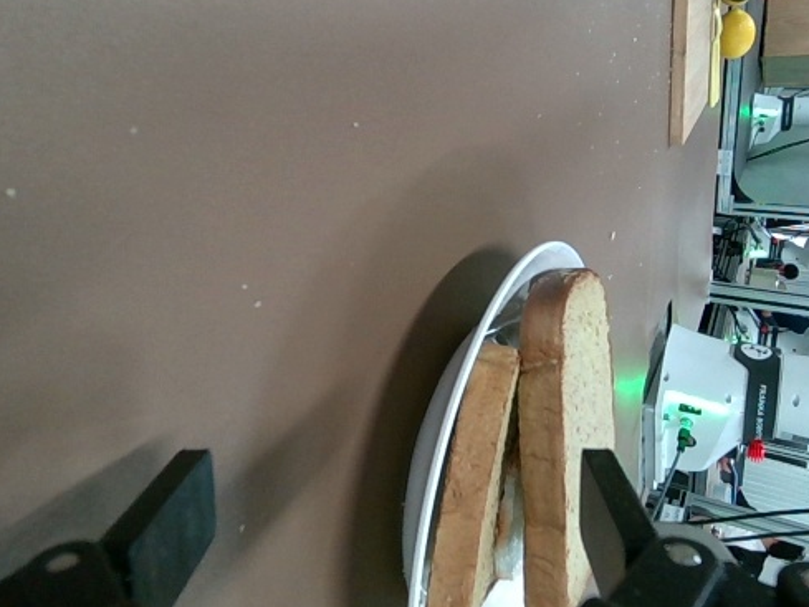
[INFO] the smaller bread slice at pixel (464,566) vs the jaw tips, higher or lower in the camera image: Lower
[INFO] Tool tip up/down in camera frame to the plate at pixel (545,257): Up
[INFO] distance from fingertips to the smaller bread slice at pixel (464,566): 9.0 centimetres
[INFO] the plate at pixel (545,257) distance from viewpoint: 29.7 centimetres
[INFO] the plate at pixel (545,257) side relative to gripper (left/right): Right
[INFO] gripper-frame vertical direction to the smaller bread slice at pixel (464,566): Down
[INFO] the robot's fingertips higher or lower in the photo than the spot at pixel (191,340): Lower
